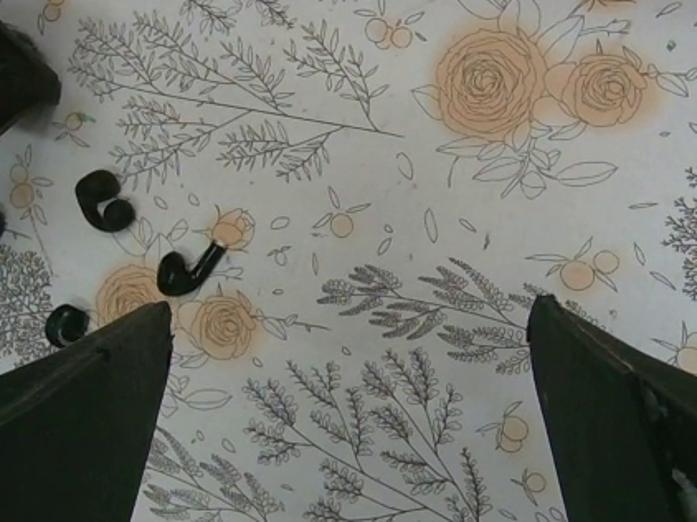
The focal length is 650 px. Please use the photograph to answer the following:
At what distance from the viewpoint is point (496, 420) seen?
9.45 inches

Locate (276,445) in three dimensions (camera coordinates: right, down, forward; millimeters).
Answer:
(-29, 73, 263)

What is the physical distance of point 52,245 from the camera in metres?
0.289

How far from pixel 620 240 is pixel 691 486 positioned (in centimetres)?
16.3

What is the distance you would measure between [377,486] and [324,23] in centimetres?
18.2

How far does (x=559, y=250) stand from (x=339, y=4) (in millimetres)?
127

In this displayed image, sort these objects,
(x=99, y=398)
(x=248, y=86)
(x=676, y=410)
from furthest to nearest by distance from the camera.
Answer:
(x=248, y=86) > (x=99, y=398) > (x=676, y=410)

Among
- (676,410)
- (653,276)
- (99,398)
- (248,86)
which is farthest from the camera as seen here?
(248,86)

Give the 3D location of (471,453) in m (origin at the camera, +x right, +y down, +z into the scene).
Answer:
(0.046, 0.071, 0.243)

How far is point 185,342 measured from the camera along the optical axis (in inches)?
10.74

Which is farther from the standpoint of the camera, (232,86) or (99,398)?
(232,86)

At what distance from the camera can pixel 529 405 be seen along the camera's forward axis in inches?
9.32

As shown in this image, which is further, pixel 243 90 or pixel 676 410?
pixel 243 90

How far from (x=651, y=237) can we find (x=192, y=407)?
19.0 centimetres

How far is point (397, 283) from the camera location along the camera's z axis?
24.9 centimetres

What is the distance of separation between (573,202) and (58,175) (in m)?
0.218

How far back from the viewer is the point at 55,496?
0.309 feet

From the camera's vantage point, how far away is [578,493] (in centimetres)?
11.7

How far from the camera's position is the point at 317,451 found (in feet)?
0.847

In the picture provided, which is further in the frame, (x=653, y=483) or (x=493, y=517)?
(x=493, y=517)

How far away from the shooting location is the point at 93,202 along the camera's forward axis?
275 millimetres

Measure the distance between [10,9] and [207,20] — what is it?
101 millimetres

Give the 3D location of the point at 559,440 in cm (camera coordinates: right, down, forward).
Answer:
(4.2, 3.5, 12.9)
